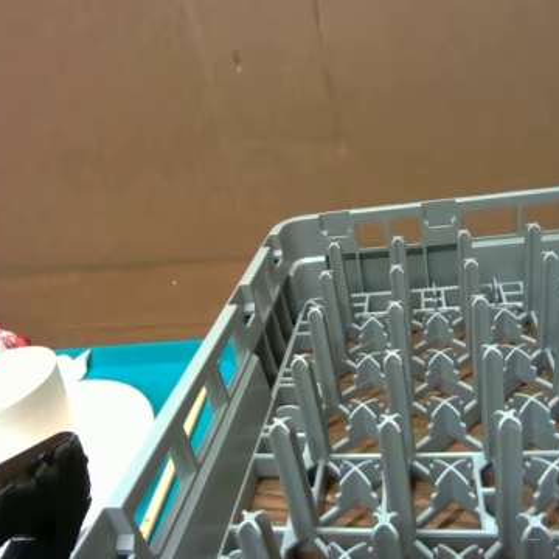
Prompt: How far do the fingertips need to slide left or right to match up with the teal tray near [145, 365] (centimeters)?
Response: left by 17.1

Prompt: Camera-to-teal tray near [145, 365] range (centimeters)?
Response: 47.3

